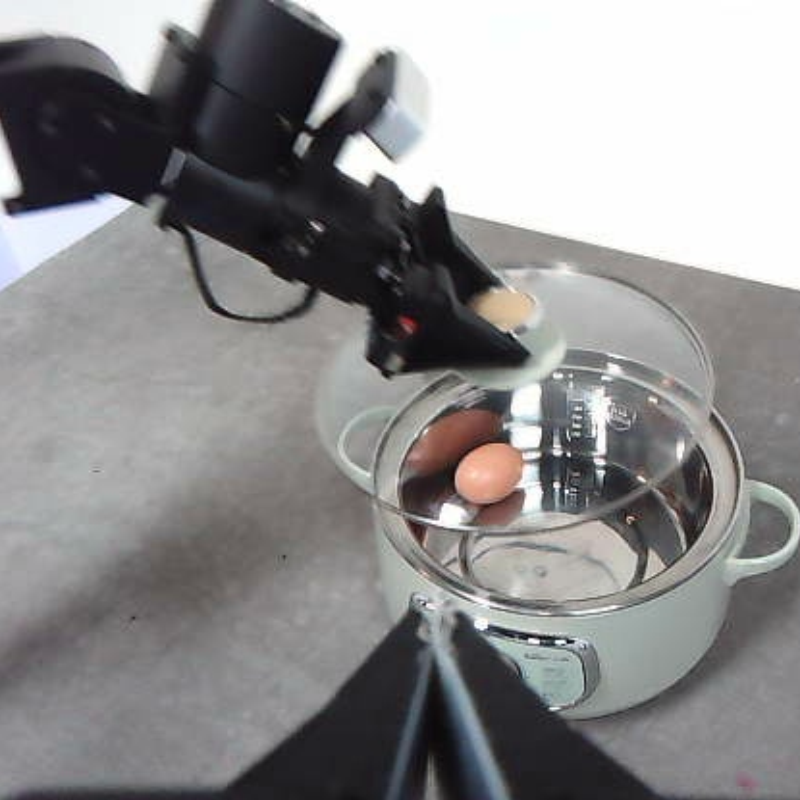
Query: Is the breadth of the egg smaller than 13 cm? (Y/N)
Result: Y
Query: hey which is further back, the pot or the egg
Result: the egg
Query: Work out how far the lid is from the camera's viewpoint. No need to be exact.
Result: 62 cm
